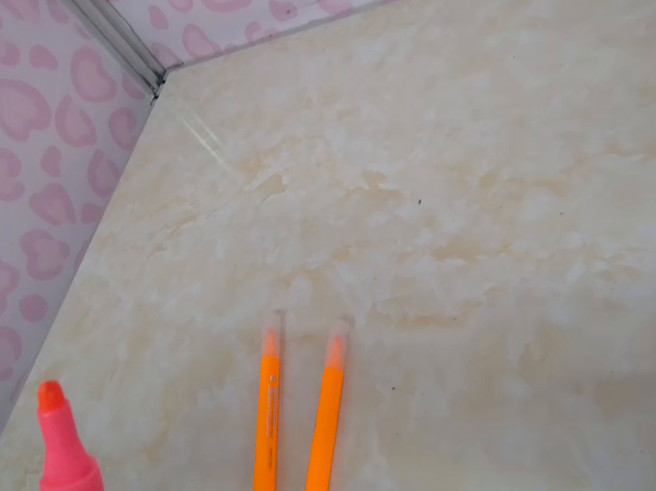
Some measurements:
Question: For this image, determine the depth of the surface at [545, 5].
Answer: 42.6 cm

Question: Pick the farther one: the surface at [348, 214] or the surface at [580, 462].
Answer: the surface at [348, 214]

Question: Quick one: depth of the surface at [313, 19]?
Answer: 60.6 cm

